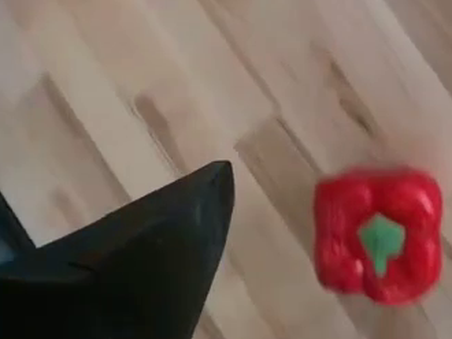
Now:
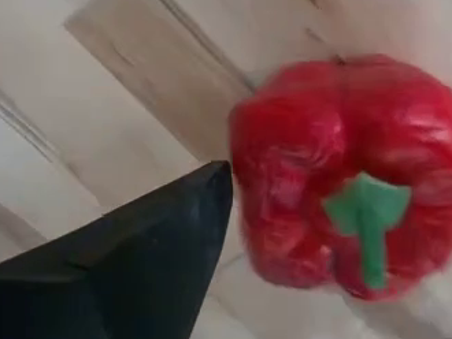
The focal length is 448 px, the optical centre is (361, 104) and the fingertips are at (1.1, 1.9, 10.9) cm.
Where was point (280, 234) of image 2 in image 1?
[333, 252]
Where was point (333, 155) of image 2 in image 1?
[364, 206]
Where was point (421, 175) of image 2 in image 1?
[411, 220]
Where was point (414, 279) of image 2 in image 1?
[410, 294]
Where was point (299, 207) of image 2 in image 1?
[345, 235]
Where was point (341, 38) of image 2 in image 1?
[386, 157]
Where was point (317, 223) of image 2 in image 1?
[353, 242]
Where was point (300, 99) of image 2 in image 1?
[348, 177]
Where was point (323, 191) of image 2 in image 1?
[358, 226]
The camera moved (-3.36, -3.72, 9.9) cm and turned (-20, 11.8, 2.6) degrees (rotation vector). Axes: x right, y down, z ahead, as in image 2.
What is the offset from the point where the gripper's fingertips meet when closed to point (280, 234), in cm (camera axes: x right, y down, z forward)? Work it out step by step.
Same point in image 1: (333, 252)
Lens distortion: small
Without the rotation = (333, 252) rotated by (20, -11.8, -2.6) degrees = (244, 95)
Disparity in y = 95 − 234 = -139 px
Pixels from centre = 95 − 104 = -9 px
Depth = (focal length × move down − pixels from centre × move ahead) / disparity = (448 × (-3.72) − (-9) × 9.9) / (-139) = (-1666.56 − (-89.1)) / (-139) = -1577.46 / (-139) = 11.3 cm
Right of the camera = (x − centre x) × depth / focal length = (280 − 361) × 11.3 / 448 = -2.0 cm
Down from the camera = (y − centre y) × depth / focal length = (234 − 104) × 11.3 / 448 = 3.3 cm
Offset = (right, down, depth) − fingertips = (-2.0, 3.3, 11.3) − (1.1, 1.9, 10.9) = (-3.1, 1.4, 0.4) cm
Between the fingers? maybe
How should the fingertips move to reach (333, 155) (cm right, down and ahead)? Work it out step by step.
Same point in image 1: (364, 206)
Lens distortion: small
Without the rotation = (364, 206) rotated by (20, -11.8, -2.6) degrees = (271, 49)
Disparity in y = 49 − 155 = -106 px
Pixels from centre = 49 − 104 = -55 px
Depth = (focal length × move down − pixels from centre × move ahead) / disparity = (448 × (-3.72) − (-55) × 9.9) / (-106) = (-1666.56 − (-544.5)) / (-106) = -1122.06 / (-106) = 10.6 cm
Right of the camera = (x − centre x) × depth / focal length = (333 − 361) × 10.6 / 448 = -0.7 cm
Down from the camera = (y − centre y) × depth / focal length = (155 − 104) × 10.6 / 448 = 1.2 cm
Offset = (right, down, depth) − fingertips = (-0.7, 1.2, 10.6) − (1.1, 1.9, 10.9) = (-1.8, -0.7, -0.3) cm
Between the fingers? yes
